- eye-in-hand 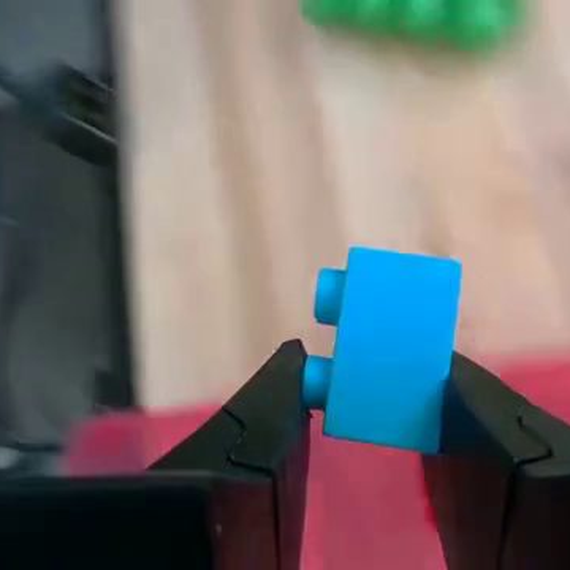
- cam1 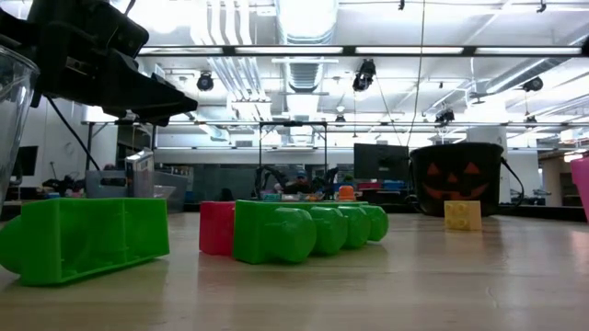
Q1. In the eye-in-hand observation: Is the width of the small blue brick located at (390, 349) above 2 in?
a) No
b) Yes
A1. a

